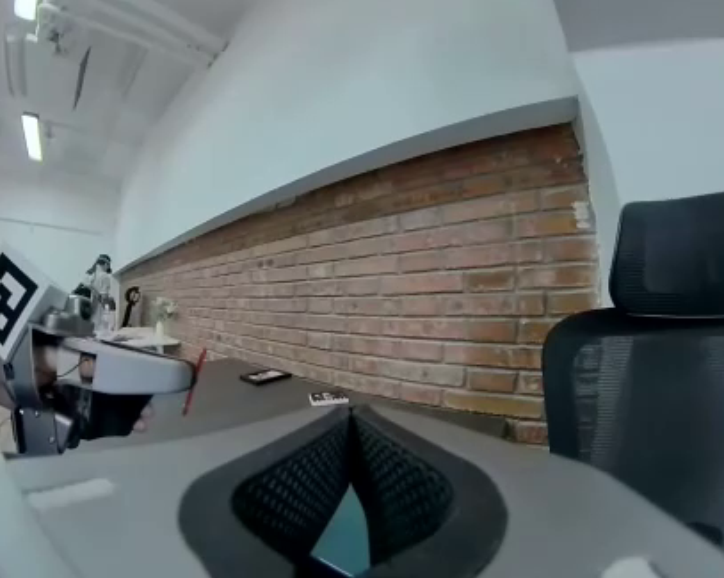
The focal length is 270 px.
Okay, the spot at column 563, row 116 versus the spot at column 152, row 194: which one's closer to the camera?
Answer:
spot at column 563, row 116
Tell me the distance from the viewpoint to the spot at column 175, row 150. (in mm)
Answer:
1716
Estimate depth: the spot at column 354, row 274. (in mm)
Answer:
823
Is the spot at column 561, row 441 less than 600 mm away from where the picture was taken? (Y/N)
Answer:
Y.
